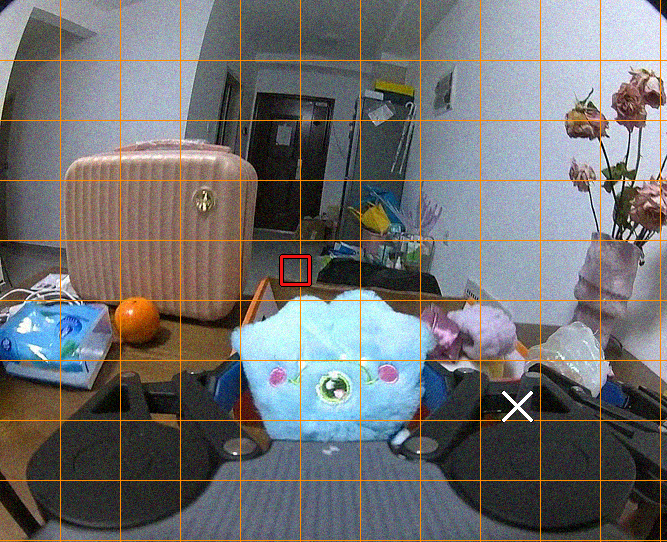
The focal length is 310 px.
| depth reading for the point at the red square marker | 3110 millimeters. |
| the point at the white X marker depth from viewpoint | 73 millimeters. |
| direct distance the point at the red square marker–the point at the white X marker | 3068 millimeters. |
